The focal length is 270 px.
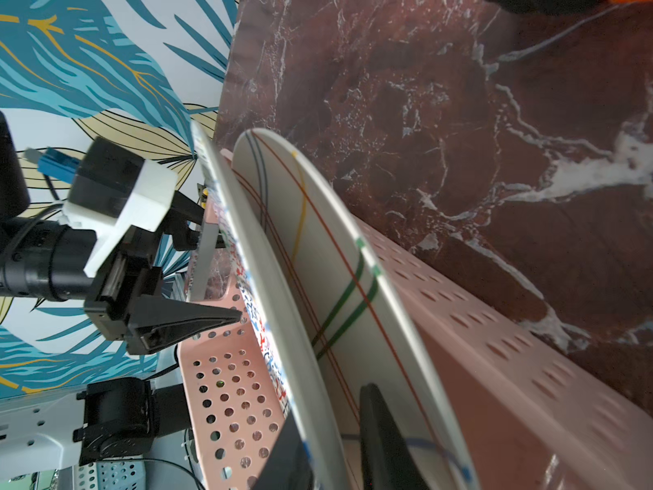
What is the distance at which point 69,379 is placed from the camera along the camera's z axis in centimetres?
65.0

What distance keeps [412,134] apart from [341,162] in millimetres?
71

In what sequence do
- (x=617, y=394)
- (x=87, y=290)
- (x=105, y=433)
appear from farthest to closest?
(x=105, y=433) → (x=87, y=290) → (x=617, y=394)

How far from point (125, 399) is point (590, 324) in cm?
49.0

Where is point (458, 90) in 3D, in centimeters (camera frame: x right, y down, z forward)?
(8.0, -8.7, 16.3)

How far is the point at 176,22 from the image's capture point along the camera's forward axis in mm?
490

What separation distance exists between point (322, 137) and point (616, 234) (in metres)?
0.22

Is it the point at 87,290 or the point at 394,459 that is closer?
the point at 394,459

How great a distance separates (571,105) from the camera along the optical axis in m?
0.12

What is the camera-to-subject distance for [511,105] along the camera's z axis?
0.459 feet

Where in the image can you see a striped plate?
(334,254)

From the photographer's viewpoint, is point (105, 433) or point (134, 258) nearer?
point (134, 258)

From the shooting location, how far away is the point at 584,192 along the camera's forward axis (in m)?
0.12

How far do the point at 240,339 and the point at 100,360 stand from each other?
604mm

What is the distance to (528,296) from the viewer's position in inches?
5.13

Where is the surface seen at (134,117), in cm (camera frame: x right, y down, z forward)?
(-35.0, -21.7, 51.4)

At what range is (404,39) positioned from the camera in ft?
0.64

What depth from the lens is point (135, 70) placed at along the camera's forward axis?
1.601ft
